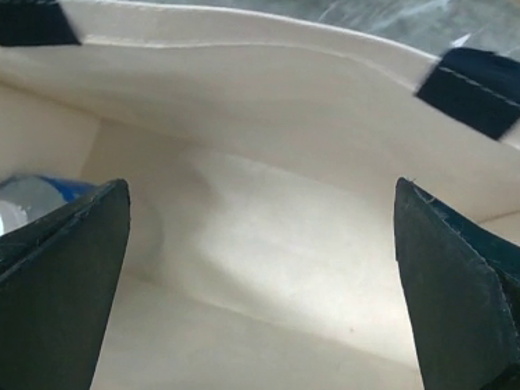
Q1. Which way is the Pocari Sweat bottle at (x=22, y=198) from the fingertips, left or right, and how far in cm?
A1. left: 13.0

